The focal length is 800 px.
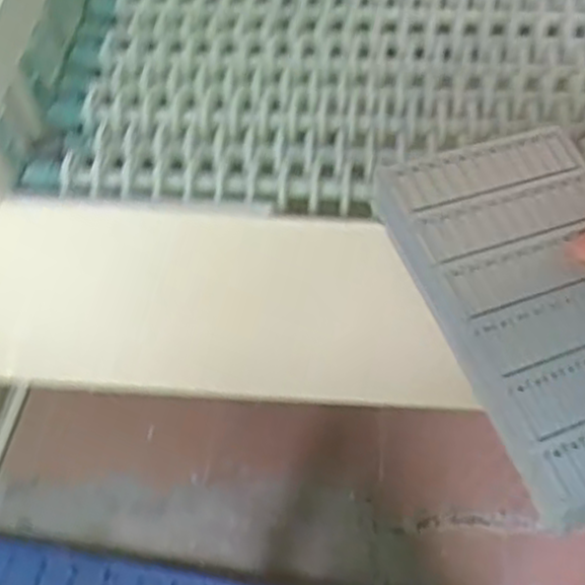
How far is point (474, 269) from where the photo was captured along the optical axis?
0.402 meters

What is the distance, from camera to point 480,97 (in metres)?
0.654

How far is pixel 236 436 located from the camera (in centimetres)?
147.1

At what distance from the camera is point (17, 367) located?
2.829 feet

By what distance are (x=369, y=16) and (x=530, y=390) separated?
459 millimetres

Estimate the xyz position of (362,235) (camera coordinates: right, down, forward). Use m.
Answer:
(0.052, -0.043, 0.593)

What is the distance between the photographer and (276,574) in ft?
4.473

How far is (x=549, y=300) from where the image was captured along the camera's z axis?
403mm

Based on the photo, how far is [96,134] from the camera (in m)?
0.664

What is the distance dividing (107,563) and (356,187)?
97.2 centimetres

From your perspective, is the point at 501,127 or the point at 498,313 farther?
the point at 501,127

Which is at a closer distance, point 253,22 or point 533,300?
point 533,300

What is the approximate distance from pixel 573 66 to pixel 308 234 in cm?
27.6

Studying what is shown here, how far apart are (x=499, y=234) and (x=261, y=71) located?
33.3 cm

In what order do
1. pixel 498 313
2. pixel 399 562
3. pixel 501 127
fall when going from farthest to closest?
pixel 399 562 → pixel 501 127 → pixel 498 313

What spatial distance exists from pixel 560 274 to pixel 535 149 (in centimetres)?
8.3

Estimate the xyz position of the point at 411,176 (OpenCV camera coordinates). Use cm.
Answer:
(6.4, -6.2, 42.3)

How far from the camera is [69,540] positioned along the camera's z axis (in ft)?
4.742

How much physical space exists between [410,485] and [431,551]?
109 mm

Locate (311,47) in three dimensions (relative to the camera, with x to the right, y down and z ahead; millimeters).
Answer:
(17, -218, 695)

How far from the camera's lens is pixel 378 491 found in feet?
4.600

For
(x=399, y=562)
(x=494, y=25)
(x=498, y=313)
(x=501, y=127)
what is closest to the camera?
(x=498, y=313)
